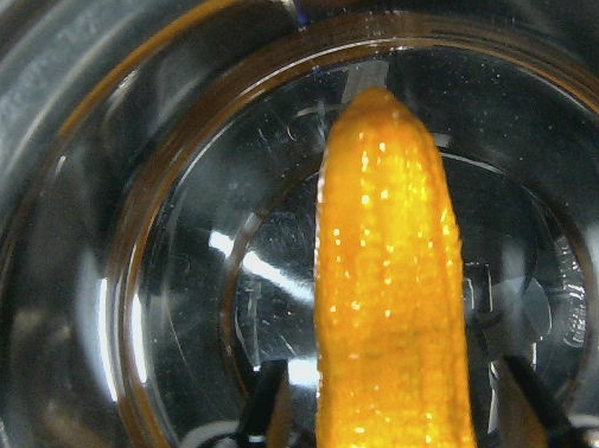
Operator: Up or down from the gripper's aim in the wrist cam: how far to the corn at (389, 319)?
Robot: up 20 mm
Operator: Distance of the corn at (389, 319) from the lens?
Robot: ~162 mm
